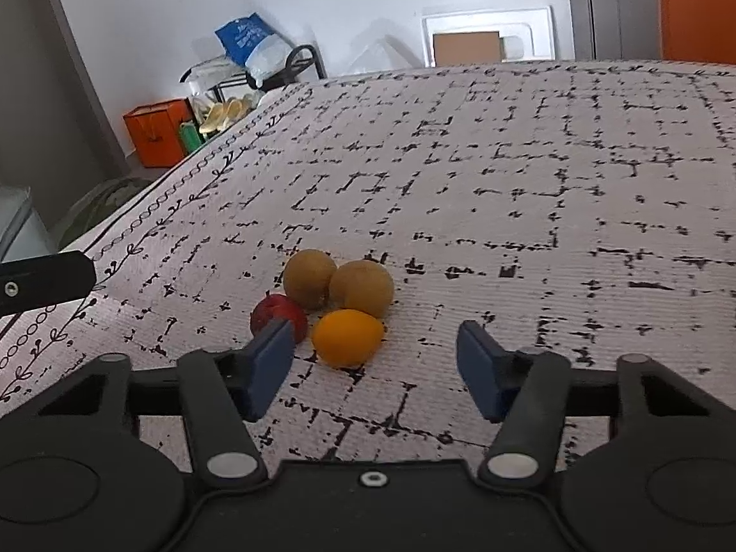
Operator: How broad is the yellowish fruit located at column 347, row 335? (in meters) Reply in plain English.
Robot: The physical width of the yellowish fruit located at column 347, row 335 comes out to 0.026 meters.
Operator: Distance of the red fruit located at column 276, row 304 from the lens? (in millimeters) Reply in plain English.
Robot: Looking through the camera, the red fruit located at column 276, row 304 is about 204 millimeters away.
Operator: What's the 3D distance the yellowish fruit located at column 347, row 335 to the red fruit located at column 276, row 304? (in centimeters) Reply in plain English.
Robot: The red fruit located at column 276, row 304 lies at a distance from the yellowish fruit located at column 347, row 335 of about 4.0 centimeters.
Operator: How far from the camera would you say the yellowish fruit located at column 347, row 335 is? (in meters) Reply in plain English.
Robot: From the lens, the yellowish fruit located at column 347, row 335 is about 0.183 meters away.
